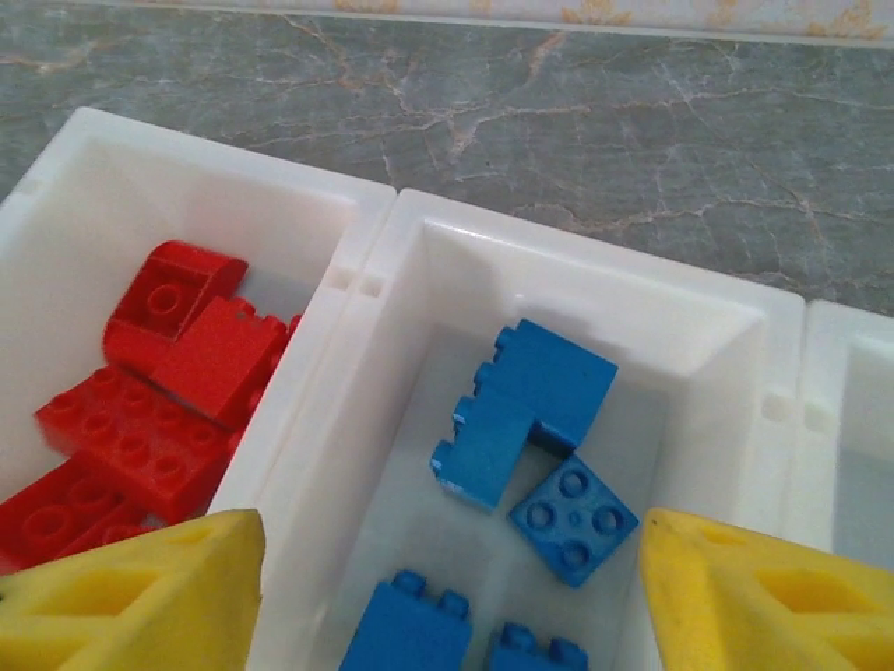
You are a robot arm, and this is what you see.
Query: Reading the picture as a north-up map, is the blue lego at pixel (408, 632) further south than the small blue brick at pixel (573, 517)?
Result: Yes.
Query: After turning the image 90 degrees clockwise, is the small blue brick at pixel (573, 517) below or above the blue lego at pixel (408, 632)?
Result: Below.
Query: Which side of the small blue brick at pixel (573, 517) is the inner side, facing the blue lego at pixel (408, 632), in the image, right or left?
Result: Left.
